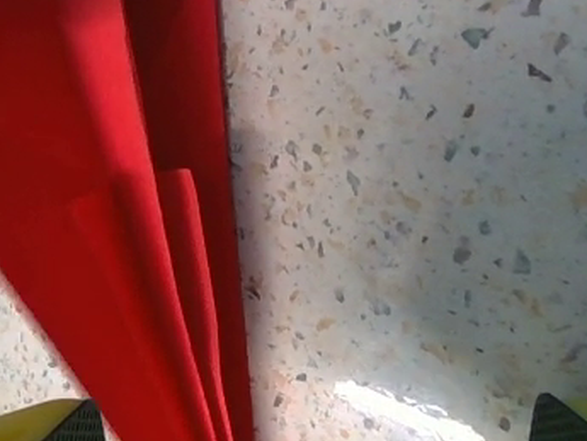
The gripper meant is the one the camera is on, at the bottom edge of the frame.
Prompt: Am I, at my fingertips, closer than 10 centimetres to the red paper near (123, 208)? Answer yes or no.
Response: Yes.

